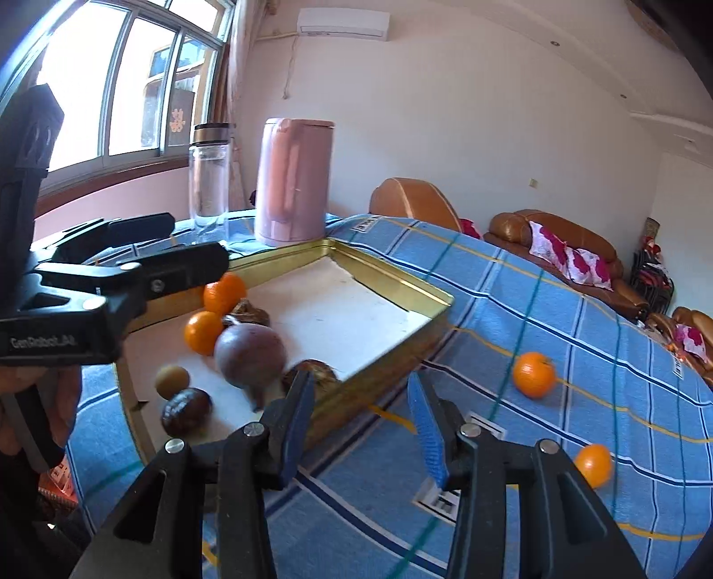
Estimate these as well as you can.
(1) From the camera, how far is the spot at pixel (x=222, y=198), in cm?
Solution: 36.3 centimetres
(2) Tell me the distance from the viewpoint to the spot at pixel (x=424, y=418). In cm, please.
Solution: 9.0 centimetres
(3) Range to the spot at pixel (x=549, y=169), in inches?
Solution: 82.5 inches
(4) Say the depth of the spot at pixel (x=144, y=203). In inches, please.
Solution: 43.4 inches
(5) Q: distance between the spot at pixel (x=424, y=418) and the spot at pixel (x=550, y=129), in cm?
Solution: 325.1 centimetres
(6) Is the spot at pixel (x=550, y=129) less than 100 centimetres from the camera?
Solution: No
